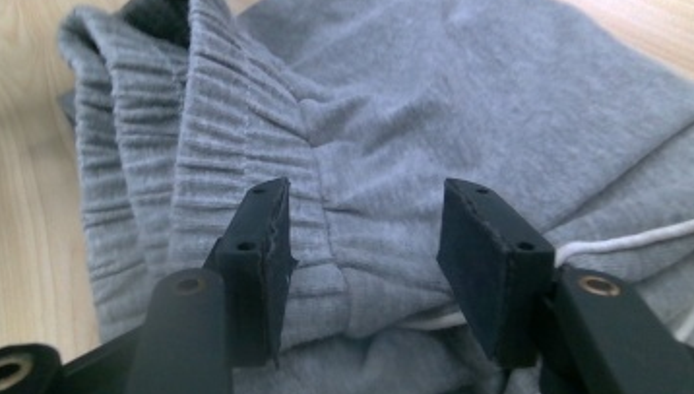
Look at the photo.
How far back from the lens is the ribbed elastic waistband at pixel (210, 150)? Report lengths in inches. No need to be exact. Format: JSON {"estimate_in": 6}
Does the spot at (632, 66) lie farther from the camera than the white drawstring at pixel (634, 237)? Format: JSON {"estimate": true}
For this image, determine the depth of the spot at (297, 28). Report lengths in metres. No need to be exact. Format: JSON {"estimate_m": 0.21}
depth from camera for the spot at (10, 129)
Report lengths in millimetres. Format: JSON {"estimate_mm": 229}
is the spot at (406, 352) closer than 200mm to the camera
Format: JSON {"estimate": true}
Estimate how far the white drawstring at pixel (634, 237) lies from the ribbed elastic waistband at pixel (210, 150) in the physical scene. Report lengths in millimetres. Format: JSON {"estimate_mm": 128}
